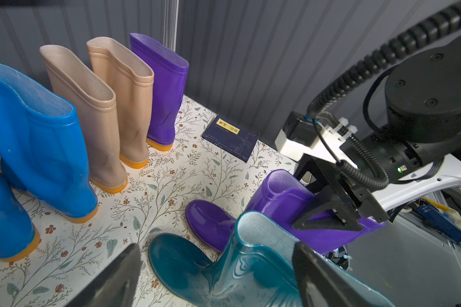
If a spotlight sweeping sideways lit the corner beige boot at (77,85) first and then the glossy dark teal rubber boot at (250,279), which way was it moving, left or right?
right

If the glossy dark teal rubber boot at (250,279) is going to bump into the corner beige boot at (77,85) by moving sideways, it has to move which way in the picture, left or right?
left

